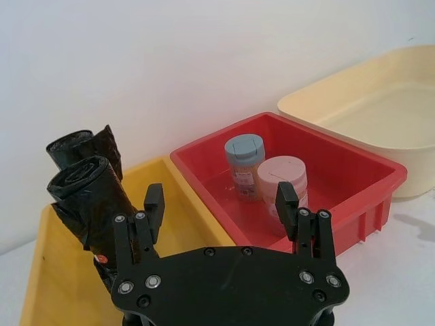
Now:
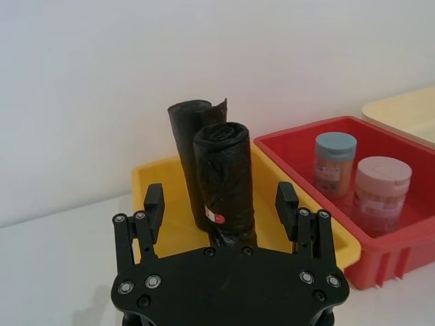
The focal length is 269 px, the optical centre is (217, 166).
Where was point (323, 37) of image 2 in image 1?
[228, 38]
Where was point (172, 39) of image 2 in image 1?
[62, 66]
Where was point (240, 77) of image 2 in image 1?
[150, 92]
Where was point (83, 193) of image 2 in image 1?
[5, 240]
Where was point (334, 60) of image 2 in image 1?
[245, 58]
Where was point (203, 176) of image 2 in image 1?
[65, 222]
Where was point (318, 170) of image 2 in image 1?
[233, 176]
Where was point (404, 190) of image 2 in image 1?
[301, 189]
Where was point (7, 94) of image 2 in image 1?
out of view
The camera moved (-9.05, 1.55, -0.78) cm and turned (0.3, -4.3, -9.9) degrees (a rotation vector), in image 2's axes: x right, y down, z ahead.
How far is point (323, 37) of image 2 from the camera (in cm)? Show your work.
In image 1: (228, 38)
Lens distortion: small
Corrected for the turn = (228, 38) rotated by (-0.3, 4.3, 9.9) degrees = (270, 44)
Parallax in x = 270 − 323 = -53 px
Pixels from centre = 270 − 217 = 53 px
Depth = (focal length × move right − pixels from centre × move ahead) / parallax = (269 × (-9.05) − 53 × (-0.78)) / (-53) = (-2434.45 − (-41.34)) / (-53) = -2393.11 / (-53) = 45.2 cm
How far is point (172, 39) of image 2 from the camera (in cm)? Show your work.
In image 1: (62, 66)
Lens distortion: small
Corrected for the turn = (62, 66) rotated by (-0.3, 4.3, 9.9) degrees = (106, 49)
Parallax in x = 106 − 172 = -66 px
Pixels from centre = 106 − 217 = -111 px
Depth = (focal length × move right − pixels from centre × move ahead) / parallax = (269 × (-9.05) − (-111) × (-0.78)) / (-66) = (-2434.45 − 86.58) / (-66) = -2521.03 / (-66) = 38.2 cm
